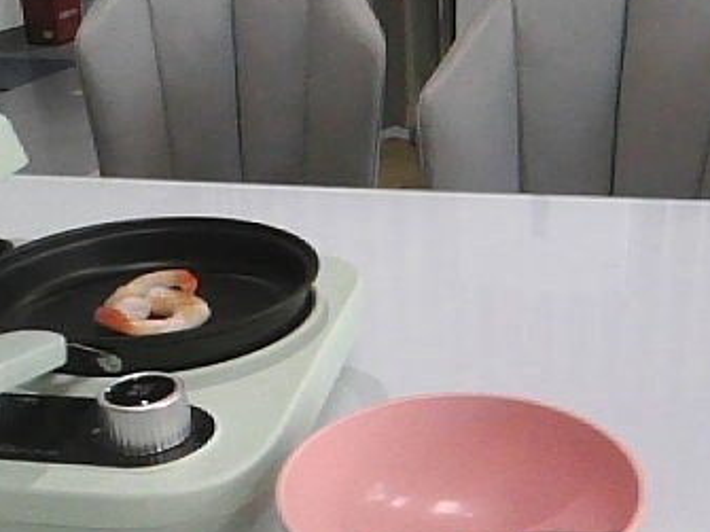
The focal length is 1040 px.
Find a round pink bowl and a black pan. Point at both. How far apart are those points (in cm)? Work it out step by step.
Round pink bowl: pixel (475, 469), depth ≈ 40.0 cm
Black pan: pixel (257, 272), depth ≈ 56.3 cm
Offset across the image ≈ 14.4 cm
Depth offset = 56.3 - 40.0 = 16.3 cm
Distance = sqrt(offset across the image^2 + depth offset^2) = sqrt(14.4^2 + 16.3^2) = 21.7 cm
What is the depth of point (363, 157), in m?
1.732
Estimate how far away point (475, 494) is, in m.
0.394
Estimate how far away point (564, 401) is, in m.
0.555
